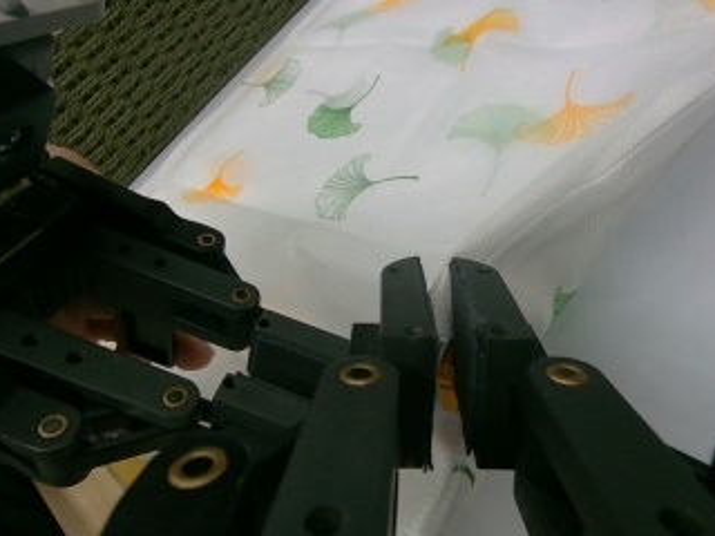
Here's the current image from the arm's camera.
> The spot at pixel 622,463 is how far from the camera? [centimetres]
~5.1 centimetres
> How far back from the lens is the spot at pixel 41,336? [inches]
~4.9 inches
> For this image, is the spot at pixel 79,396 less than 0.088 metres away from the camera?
no
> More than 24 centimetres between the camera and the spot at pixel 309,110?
yes
